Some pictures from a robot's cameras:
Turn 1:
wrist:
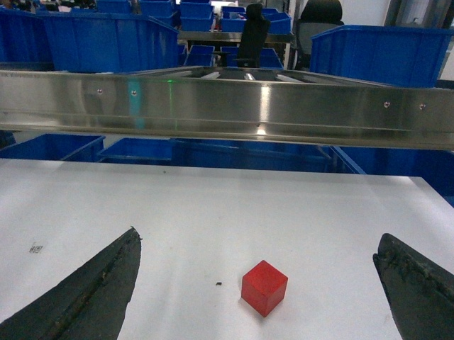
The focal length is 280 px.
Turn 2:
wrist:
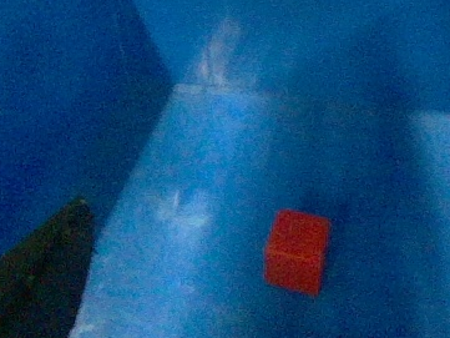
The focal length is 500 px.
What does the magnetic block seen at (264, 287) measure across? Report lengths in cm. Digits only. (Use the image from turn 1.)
4.5

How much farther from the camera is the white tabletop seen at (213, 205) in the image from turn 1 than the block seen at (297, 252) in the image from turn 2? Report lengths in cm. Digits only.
16.4

